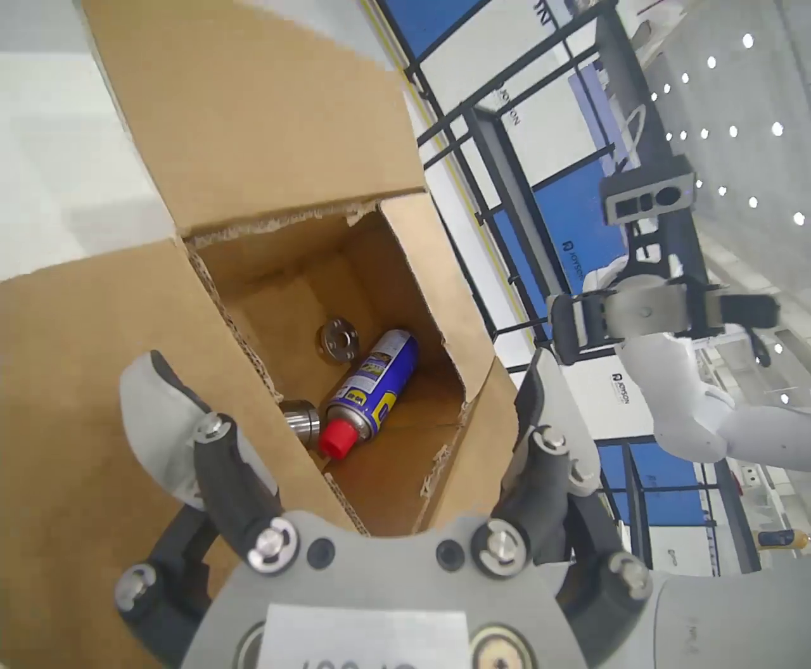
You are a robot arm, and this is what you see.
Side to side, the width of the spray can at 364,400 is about 6.0 centimetres.
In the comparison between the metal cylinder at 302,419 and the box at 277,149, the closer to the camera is the box.
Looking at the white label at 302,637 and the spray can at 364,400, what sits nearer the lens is the white label.
